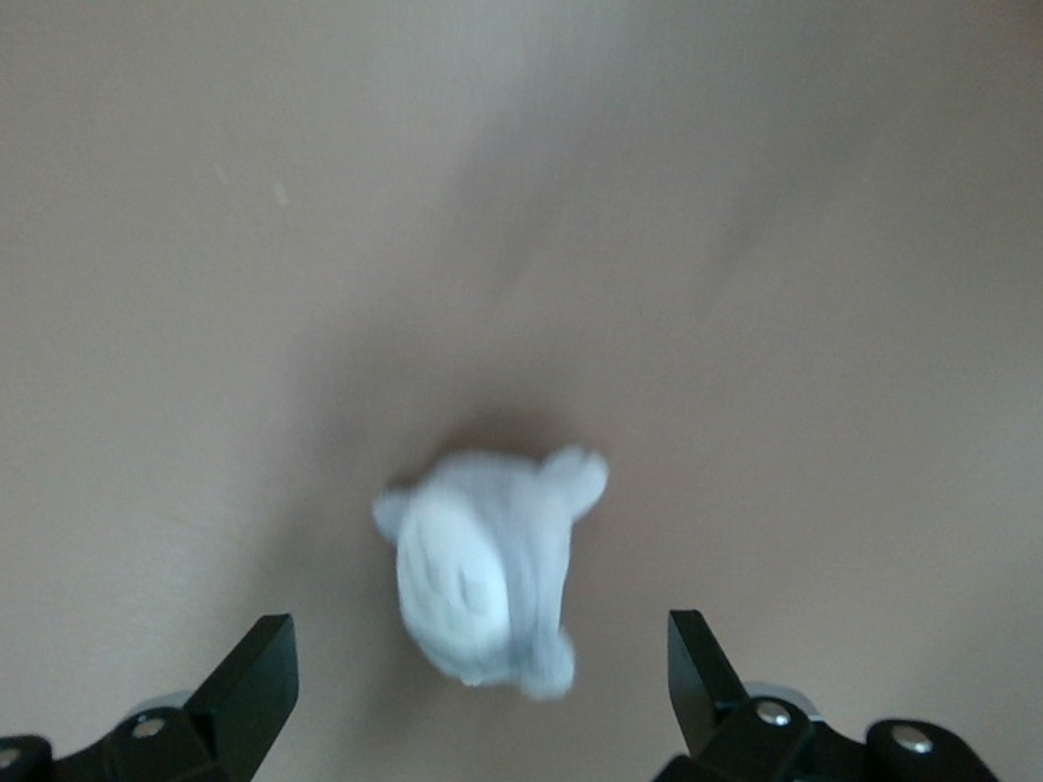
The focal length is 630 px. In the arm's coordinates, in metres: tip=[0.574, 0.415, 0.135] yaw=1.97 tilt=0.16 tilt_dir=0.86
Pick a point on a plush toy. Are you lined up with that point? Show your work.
Plush toy: at (479, 530)
Going straight down, the gripper lands at: (477, 446)
Offset right in the image ≈ -0.001 m
Offset up in the image ≈ -0.009 m
Image right, in the arm's axes = (cos(yaw), sin(yaw)) = (cos(1.97), sin(1.97)) = (-0.389, 0.921)
Image up, in the arm's axes = (-sin(yaw), cos(yaw)) = (-0.921, -0.389)
Move = offset right × image right + offset up × image up = -0.001 × (-0.389, 0.921) + (-0.009) × (-0.921, -0.389) = (0.009, 0.003) m
Target = tip + move = (0.574, 0.415) + (0.009, 0.003) = (0.583, 0.418) m
Distance to move = √(0.009² + 0.003²) = 0.009 m
Lined up (within 0.02 m)? 0.009 < 0.02, so yes
